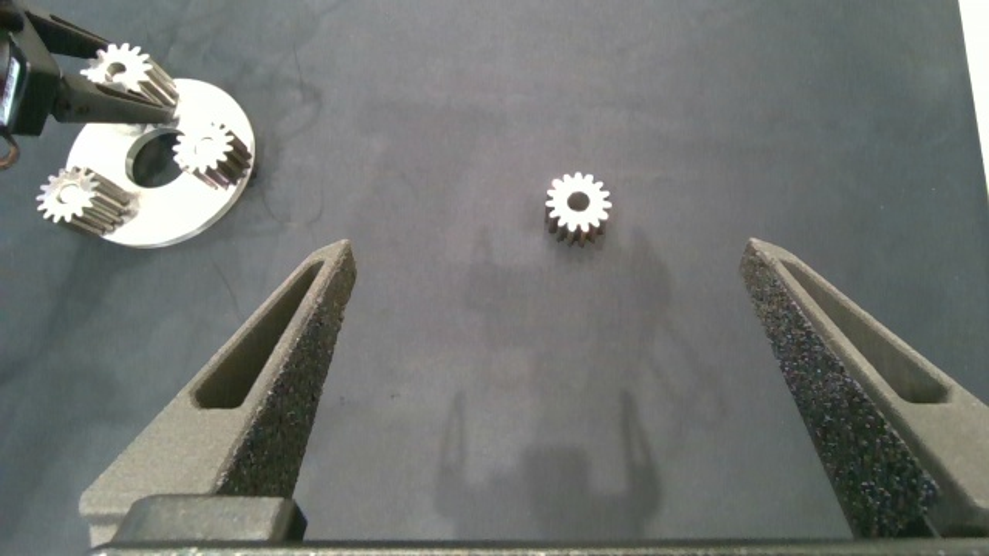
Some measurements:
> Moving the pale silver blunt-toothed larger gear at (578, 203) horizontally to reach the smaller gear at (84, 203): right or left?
left
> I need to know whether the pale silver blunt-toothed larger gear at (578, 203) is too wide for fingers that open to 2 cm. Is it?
yes
